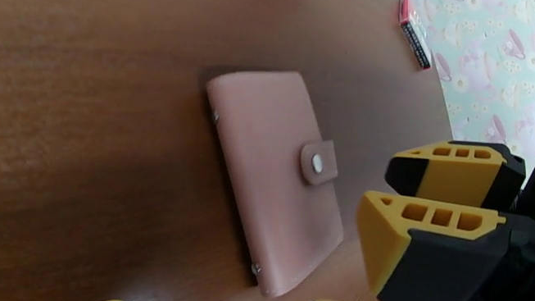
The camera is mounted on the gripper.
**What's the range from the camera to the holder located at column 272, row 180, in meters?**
0.162 meters.

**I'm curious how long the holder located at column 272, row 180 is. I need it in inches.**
4.3 inches.

